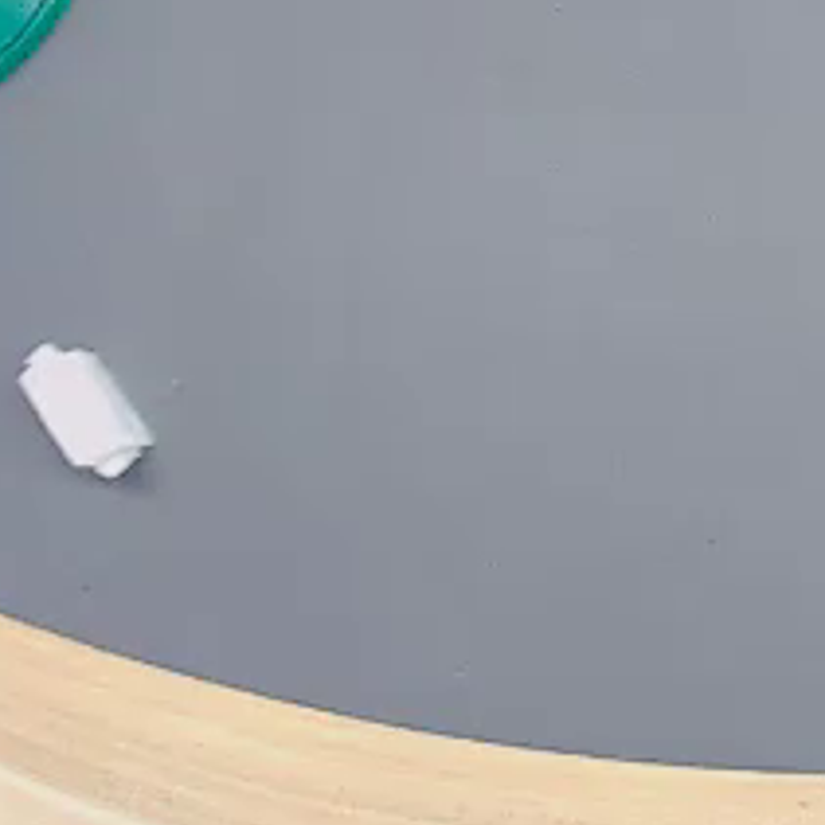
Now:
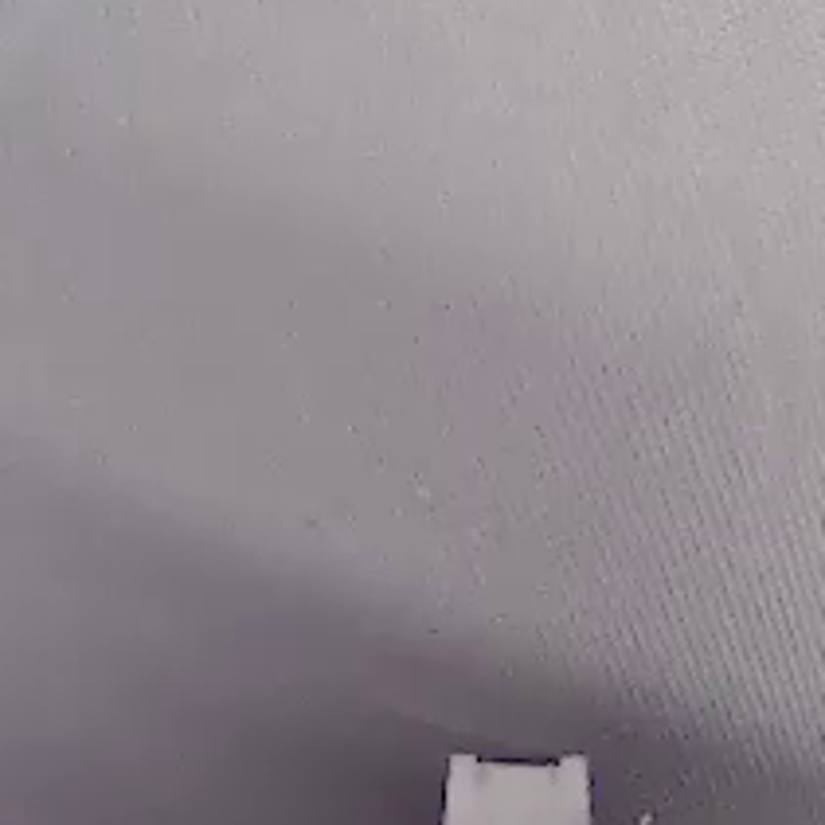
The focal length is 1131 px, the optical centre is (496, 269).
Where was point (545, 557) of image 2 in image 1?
[112, 264]
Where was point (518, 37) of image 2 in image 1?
[91, 100]
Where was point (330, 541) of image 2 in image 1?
[48, 276]
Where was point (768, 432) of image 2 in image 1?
[175, 203]
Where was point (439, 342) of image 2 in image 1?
[75, 197]
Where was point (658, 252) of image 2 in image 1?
[134, 153]
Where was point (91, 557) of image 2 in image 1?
out of view
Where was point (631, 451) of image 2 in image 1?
[133, 220]
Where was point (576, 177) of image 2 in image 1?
[109, 137]
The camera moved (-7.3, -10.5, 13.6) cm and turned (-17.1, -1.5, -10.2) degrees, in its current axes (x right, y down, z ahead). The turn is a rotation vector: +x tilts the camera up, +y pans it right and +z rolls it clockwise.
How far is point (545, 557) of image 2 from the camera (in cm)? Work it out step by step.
Match in image 1: (112, 264)
Lens distortion: too large to triangulate
Depth by eye ≈ 8.4 cm
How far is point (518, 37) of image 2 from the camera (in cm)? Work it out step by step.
Match in image 1: (91, 100)
Lens distortion: too large to triangulate
Depth by eye ≈ 8.0 cm
